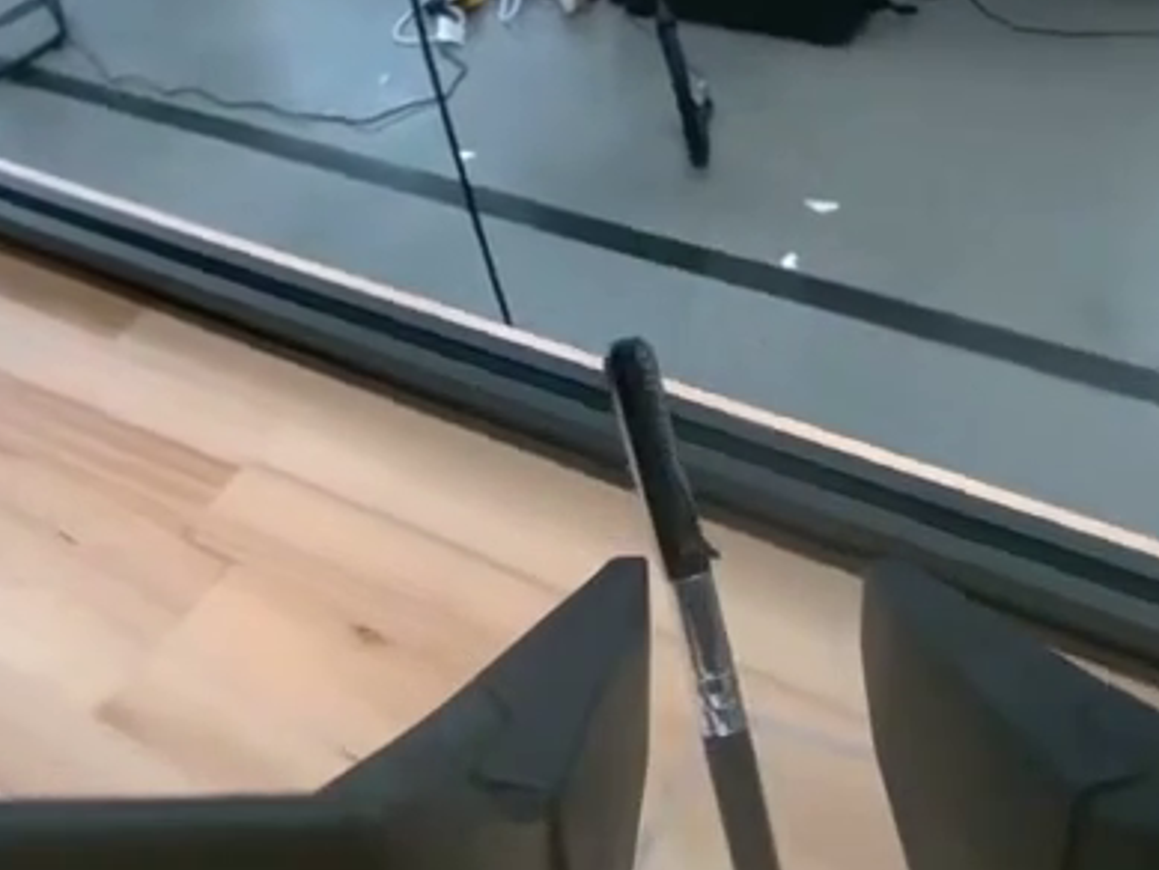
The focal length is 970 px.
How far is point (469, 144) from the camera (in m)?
2.006
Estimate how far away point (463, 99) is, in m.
2.125
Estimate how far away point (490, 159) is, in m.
1.970
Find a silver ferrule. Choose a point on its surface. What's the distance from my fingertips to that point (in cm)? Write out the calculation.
Where the fingertips would meet: pixel (764, 597), depth ≈ 10.9 cm
Silver ferrule: pixel (716, 677), depth ≈ 12.0 cm
Forward = object depth - fingertip depth = 12.0 - 10.9 = 1.1 cm
Right of the fingertips ≈ -0.5 cm
Down from the fingertips ≈ 1.2 cm
Total distance = √(forward² + right² + down²) = √(1.1² + (-0.5)² + 1.2²) = 1.7 cm
